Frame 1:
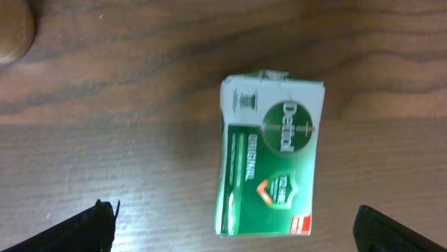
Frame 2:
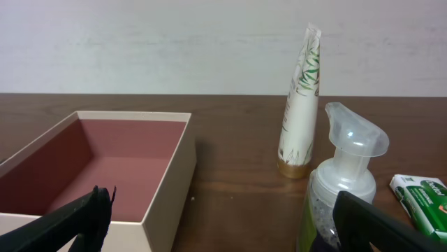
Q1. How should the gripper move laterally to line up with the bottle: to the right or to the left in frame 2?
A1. Right

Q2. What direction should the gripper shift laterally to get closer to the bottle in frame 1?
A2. Left

